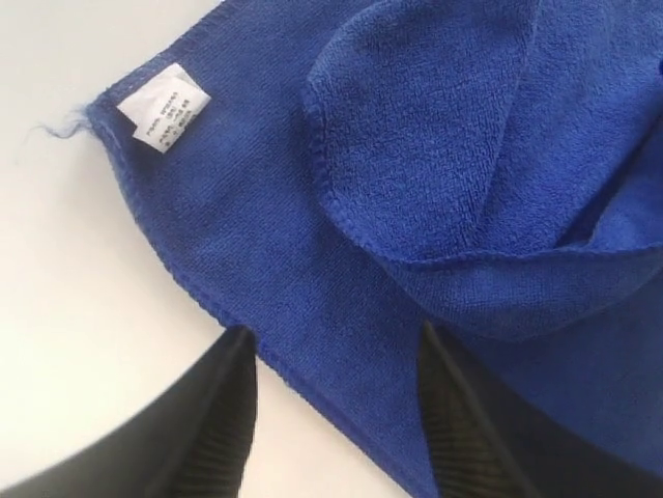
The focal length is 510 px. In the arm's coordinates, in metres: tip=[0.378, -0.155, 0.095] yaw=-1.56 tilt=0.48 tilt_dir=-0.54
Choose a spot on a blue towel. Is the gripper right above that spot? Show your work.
Blue towel: at (461, 171)
Spot straight below the gripper: (286, 322)
Offset right in the image ~ 0.067 m
Offset up in the image ~ 0.056 m
Image right, in the arm's axes = (cos(yaw), sin(yaw)) = (cos(-1.56), sin(-1.56)) = (0.011, -1.000)
Image up, in the arm's axes = (-sin(yaw), cos(yaw)) = (1.000, 0.011)
Move = offset right * image right + offset up * image up = 0.067 * (0.011, -1.000) + 0.056 * (1.000, 0.011) = (0.057, -0.066) m
Target = tip + move = (0.378, -0.155) + (0.057, -0.066) = (0.435, -0.221) m
Distance to move = sqrt(0.057**2 + (-0.066)**2) = 0.087 m
Lined up (within 0.02 m)? 0.087 >= 0.02, so no
